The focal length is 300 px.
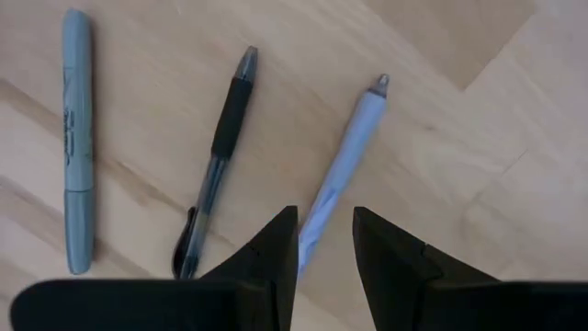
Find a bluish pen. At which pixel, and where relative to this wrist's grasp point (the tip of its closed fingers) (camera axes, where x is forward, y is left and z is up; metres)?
[342,165], offset (0.045, -0.014, 0.019)

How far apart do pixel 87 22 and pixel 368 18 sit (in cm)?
13.4

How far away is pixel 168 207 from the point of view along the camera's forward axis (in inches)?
6.50

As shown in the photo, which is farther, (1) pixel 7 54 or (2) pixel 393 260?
(1) pixel 7 54

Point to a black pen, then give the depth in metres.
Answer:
[216, 165], 0.155 metres

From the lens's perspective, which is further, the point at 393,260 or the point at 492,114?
the point at 492,114

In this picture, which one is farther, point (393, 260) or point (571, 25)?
point (571, 25)

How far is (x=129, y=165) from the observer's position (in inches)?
6.27

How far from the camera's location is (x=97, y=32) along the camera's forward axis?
0.470 feet

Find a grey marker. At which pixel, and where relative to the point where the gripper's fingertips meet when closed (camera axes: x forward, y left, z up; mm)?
(76, 138), offset (40, 122, 33)

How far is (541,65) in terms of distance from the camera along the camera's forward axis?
145 millimetres

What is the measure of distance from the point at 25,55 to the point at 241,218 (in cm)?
13.5

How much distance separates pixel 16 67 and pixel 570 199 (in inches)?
11.74

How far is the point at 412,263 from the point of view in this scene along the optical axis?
0.211 ft

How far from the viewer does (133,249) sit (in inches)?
6.76

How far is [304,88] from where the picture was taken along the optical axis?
149 millimetres

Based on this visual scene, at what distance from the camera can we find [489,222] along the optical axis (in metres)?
0.165

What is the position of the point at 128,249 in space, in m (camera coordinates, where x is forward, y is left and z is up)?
(0.172, 0.098, -0.048)

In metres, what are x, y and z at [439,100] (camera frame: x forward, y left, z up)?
(0.149, -0.073, 0.034)

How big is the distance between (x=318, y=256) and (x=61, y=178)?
14.9 centimetres
